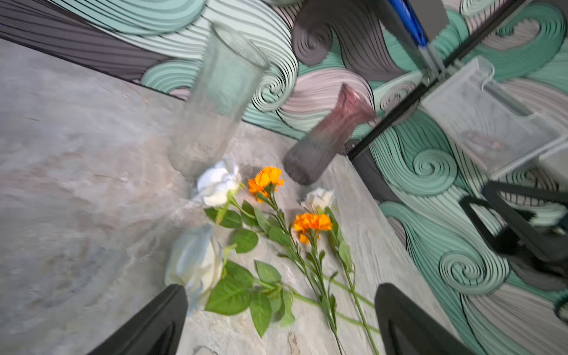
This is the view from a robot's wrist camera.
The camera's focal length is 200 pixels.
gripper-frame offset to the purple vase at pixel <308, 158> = Right by 6.7 cm, down by 7.9 cm, forward by 37.8 cm.
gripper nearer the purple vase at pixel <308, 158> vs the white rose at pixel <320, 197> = The white rose.
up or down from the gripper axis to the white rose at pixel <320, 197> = Down.
